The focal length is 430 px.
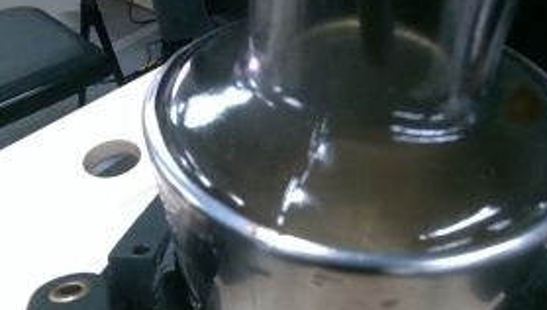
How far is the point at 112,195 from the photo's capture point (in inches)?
13.88

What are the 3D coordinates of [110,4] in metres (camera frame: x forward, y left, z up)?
(2.051, 0.760, 0.699)

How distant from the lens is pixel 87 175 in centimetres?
36.7

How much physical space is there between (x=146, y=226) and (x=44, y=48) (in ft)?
3.379

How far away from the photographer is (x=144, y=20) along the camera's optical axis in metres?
1.943

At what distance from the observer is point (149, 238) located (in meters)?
0.079

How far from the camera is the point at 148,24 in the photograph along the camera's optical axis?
6.279ft

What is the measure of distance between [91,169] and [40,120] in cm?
125.4

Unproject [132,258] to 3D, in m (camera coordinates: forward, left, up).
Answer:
(0.073, 0.024, -0.018)

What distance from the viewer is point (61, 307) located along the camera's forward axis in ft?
0.207

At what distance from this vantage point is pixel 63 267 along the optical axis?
300 mm

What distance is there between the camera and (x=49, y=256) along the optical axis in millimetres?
307

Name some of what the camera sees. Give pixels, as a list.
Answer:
- shiny steel bottle (361, 267)
